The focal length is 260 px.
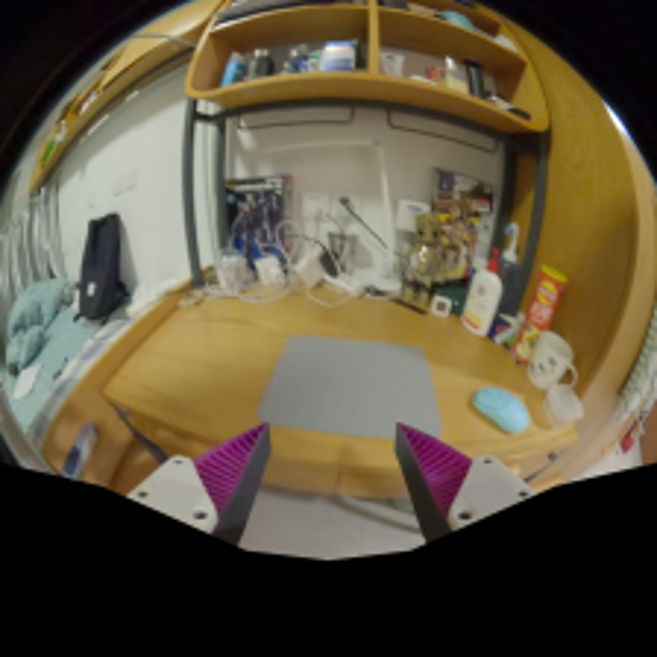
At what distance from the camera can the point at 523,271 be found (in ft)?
1.658

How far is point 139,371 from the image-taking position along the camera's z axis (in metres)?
0.389

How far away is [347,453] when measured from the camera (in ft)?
0.971

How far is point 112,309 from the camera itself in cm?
79.1

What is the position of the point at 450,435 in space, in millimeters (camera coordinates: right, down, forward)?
(173, 154, 314)

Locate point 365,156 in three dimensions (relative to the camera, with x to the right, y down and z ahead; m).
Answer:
(0.103, -0.486, 0.609)

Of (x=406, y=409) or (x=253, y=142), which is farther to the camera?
(x=253, y=142)

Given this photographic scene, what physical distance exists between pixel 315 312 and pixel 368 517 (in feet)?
2.804

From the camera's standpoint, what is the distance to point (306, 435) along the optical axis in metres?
0.317

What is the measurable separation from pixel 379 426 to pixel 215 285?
1.910 feet

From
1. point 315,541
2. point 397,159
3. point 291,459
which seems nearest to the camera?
point 291,459

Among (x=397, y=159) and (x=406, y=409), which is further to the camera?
(x=397, y=159)

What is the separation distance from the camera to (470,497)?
0.068 meters

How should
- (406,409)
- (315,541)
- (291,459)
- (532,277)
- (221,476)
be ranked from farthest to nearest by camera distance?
(315,541) > (532,277) > (406,409) > (291,459) > (221,476)

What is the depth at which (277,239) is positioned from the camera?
64.8 centimetres

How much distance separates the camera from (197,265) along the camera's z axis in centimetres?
62.5

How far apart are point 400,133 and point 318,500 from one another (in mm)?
1334

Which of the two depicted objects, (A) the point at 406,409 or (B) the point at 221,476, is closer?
(B) the point at 221,476

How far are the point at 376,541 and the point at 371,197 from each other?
1.211 metres

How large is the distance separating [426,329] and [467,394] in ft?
0.640

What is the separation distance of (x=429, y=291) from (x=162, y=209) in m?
0.975

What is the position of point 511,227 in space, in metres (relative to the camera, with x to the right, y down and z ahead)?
(0.450, -0.247, 0.473)

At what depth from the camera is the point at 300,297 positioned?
2.118ft
